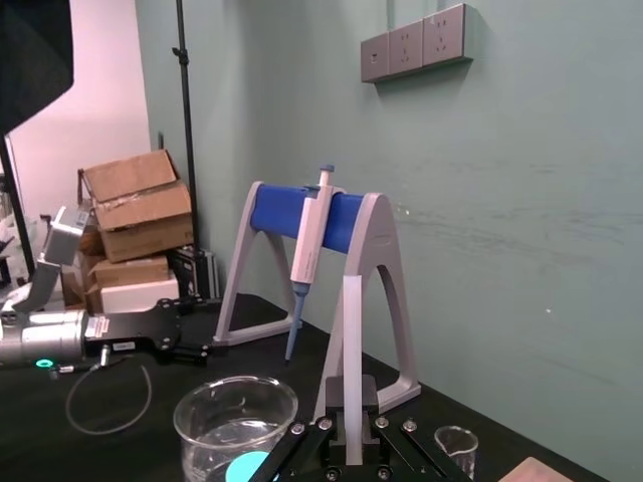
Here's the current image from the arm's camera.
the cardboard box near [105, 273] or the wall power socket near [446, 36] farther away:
The cardboard box
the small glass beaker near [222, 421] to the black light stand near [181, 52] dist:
1043 mm
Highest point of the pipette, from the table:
271 mm
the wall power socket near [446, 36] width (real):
91 mm
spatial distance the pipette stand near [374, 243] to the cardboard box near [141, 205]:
1583 mm
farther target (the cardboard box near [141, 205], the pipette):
The cardboard box
